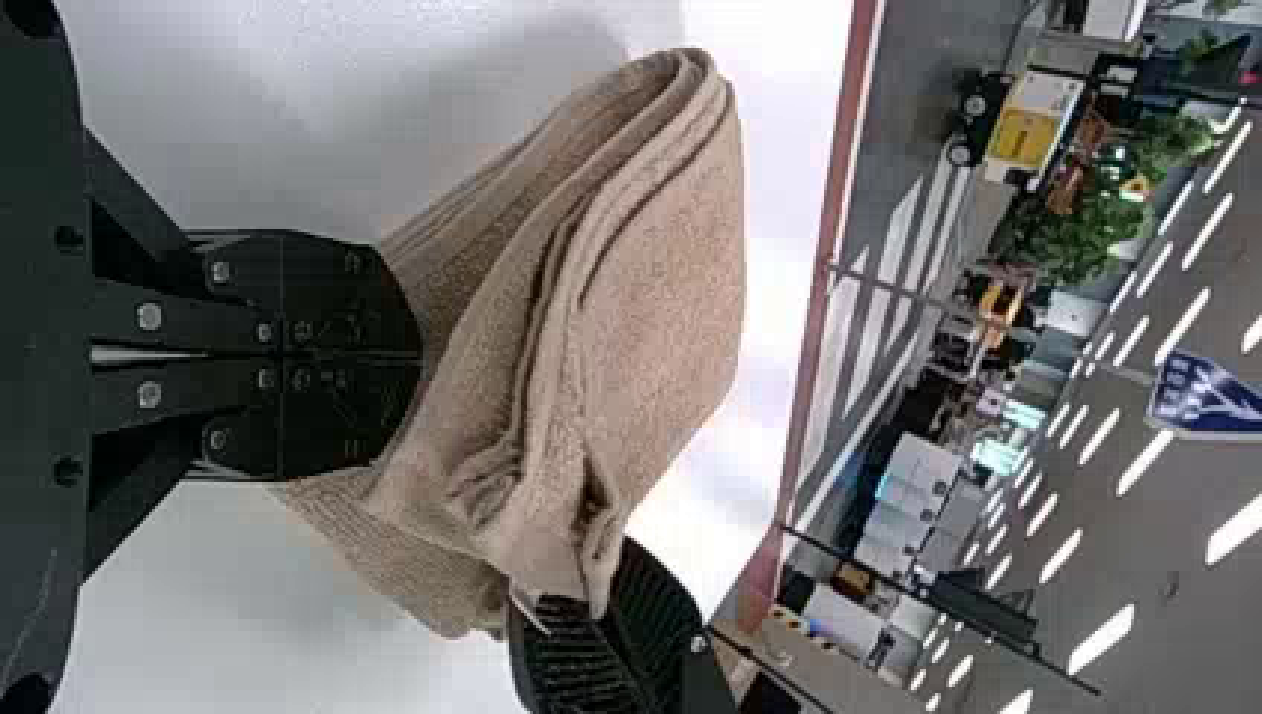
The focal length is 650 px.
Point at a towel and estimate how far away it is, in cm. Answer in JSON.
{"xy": [567, 269], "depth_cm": 20.1}
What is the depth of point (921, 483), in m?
6.707
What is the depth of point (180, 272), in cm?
14.3
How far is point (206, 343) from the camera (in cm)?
14.5
